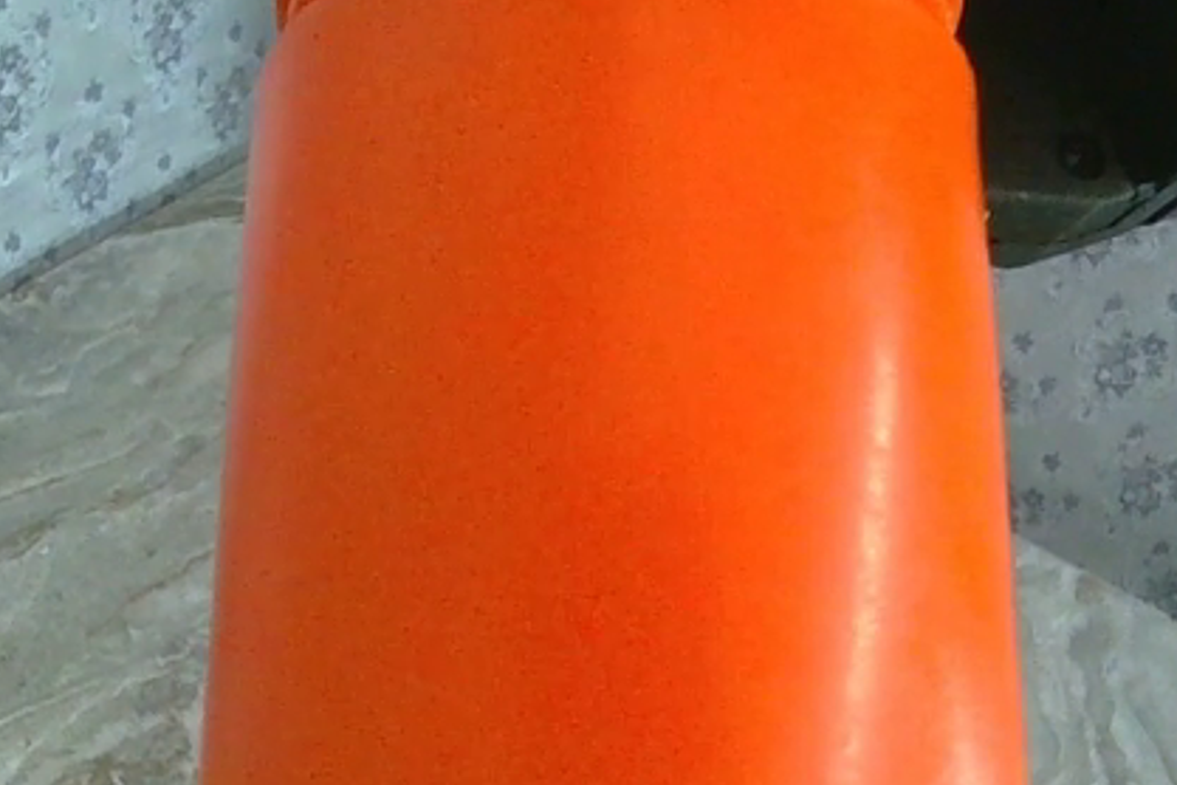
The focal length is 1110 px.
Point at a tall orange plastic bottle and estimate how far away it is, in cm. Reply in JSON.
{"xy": [616, 780], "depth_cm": 5.1}
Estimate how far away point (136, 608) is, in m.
0.45
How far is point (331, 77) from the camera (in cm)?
6.2
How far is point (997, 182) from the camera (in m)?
0.12
